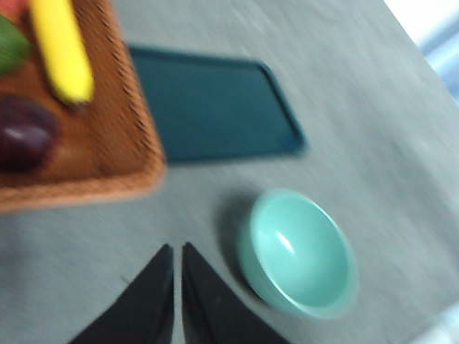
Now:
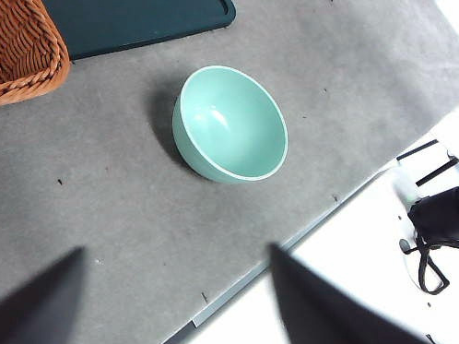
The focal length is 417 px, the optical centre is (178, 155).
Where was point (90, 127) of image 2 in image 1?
[162, 231]
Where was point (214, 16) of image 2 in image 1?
[286, 144]
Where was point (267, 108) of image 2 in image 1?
[334, 242]
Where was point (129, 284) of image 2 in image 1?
out of view
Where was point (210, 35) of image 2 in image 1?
[281, 161]
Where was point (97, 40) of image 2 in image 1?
[180, 151]
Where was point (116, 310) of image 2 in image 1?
out of view
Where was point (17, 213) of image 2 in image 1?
[83, 305]
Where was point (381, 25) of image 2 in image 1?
[444, 177]
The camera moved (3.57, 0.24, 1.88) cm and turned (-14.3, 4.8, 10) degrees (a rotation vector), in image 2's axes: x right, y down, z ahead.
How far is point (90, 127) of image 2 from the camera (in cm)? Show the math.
Same point in image 1: (162, 231)
Lens distortion: small
Corrected for the turn = (162, 231) rotated by (14.3, -4.8, -10) degrees = (132, 131)
Disparity in x = 132 - 90 = 42 px
Pixels from centre = 132 - 178 = -46 px
Depth = (focal length * move right - pixels from centre * move ahead) / disparity = (417 * 3.57 - (-46) * 1.88) / 42 = (1488.69 - (-86.48)) / 42 = 1575.17 / 42 = 37.5 cm
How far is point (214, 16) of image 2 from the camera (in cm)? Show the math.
Same point in image 1: (286, 144)
Lens distortion: small
Corrected for the turn = (286, 144) rotated by (14.3, -4.8, -10) degrees = (240, 22)
Disparity in x = 240 - 214 = 26 px
Pixels from centre = 240 - 178 = 62 px
Depth = (focal length * move right - pixels from centre * move ahead) / disparity = (417 * 3.57 - 62 * 1.88) / 26 = (1488.69 - 116.56) / 26 = 1372.13 / 26 = 52.8 cm
